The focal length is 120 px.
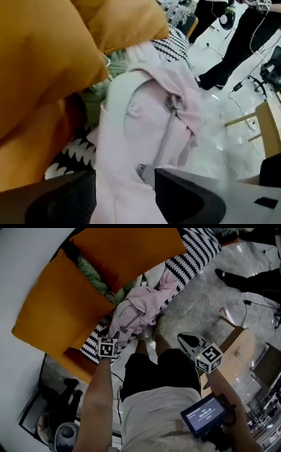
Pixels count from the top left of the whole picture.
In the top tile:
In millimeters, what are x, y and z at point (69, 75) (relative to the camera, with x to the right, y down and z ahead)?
(-67, -36, 100)

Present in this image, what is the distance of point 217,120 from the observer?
39.72 inches

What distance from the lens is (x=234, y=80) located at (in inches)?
68.78

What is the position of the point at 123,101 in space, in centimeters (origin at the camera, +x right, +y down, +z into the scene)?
(-2.3, -1.5, 16.8)

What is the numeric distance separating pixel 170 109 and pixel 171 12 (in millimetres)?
899

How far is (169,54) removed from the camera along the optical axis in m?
0.55

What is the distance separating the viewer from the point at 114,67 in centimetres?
28.5

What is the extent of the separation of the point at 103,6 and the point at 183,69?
0.22 m

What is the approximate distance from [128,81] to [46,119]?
13.6 cm

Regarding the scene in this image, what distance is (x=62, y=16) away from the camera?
0.246 feet

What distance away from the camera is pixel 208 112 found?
102.5 centimetres

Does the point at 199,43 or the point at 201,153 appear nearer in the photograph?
the point at 201,153

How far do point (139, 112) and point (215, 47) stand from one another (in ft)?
10.95

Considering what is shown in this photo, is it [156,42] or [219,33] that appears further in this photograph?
[219,33]

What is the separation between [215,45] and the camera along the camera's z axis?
8.595 feet

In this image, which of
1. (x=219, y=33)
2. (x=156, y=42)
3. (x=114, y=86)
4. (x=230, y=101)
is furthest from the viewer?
(x=219, y=33)

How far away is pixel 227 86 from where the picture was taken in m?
1.50
